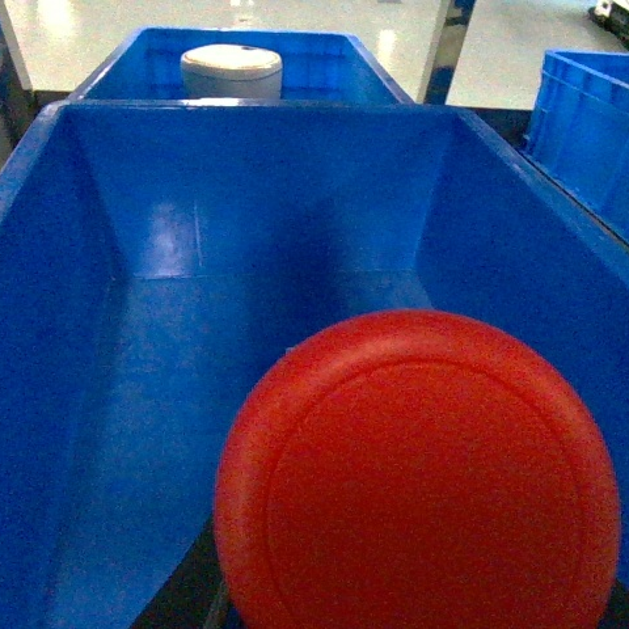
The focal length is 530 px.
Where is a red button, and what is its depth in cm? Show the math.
Pixel: (418, 478)
Edge pixels: (218, 469), (612, 469)
Span in the image = 612 - 218 = 394 px
Physical span: about 4.8 cm
Distance = focal length * physical span / span in the image = 530 * 4.8 / 394 = 6.5 cm
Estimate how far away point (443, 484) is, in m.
0.061
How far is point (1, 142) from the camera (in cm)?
77.2
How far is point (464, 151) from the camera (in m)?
0.450
